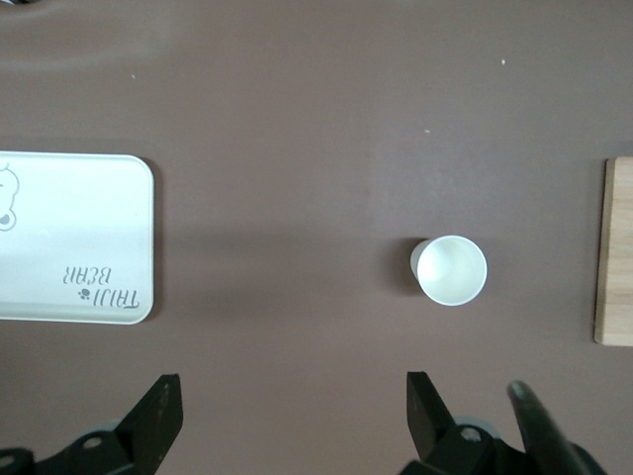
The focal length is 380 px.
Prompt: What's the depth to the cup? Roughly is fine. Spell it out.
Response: forty-nine centimetres

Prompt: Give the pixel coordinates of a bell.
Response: not found

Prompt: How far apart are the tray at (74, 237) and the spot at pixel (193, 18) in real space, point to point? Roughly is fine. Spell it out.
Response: thirty-three centimetres

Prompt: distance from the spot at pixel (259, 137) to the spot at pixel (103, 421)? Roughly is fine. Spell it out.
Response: forty-four centimetres

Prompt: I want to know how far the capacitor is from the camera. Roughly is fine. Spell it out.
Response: not in this picture

